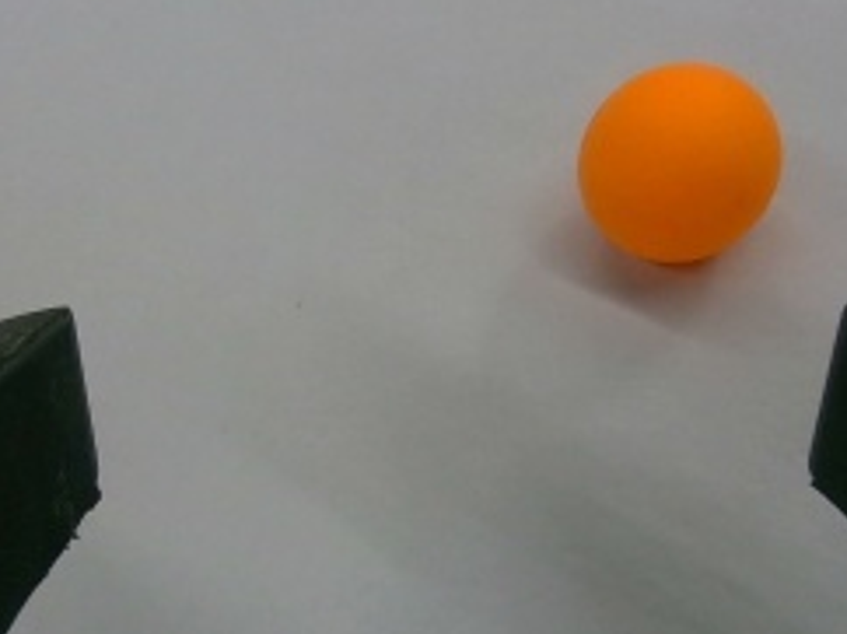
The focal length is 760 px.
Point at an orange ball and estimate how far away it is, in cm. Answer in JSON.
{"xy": [680, 159], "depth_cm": 14.7}
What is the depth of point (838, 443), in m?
0.085
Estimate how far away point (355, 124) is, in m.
0.209
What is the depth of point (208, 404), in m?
0.177
